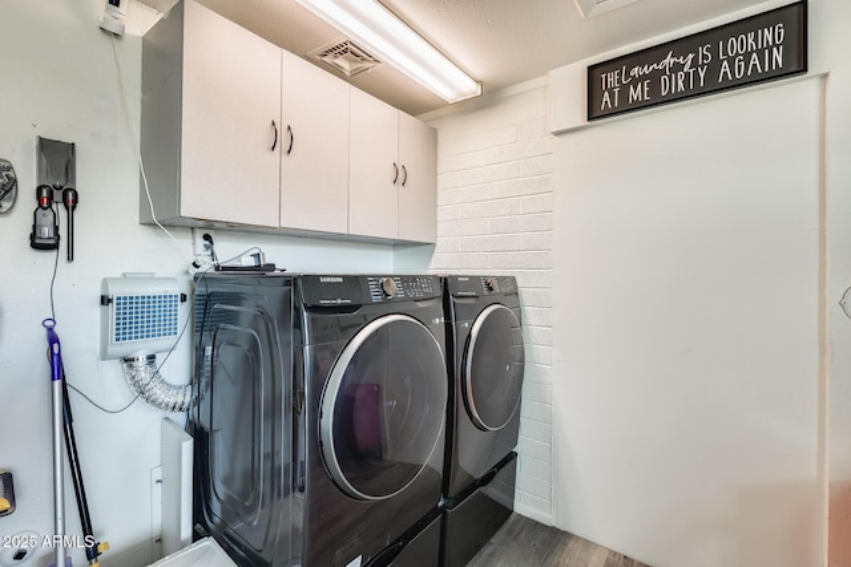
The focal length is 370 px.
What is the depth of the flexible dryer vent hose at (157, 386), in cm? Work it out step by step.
Edge pixels: (123, 358), (187, 410)
Physical span ≈ 34.4 cm
Apparent span = √((187 - 123)² + (410 - 358)²) = 82 px
Depth = focal length · physical span / apparent span = 370 · 34.4 / 82 = 155.2 cm
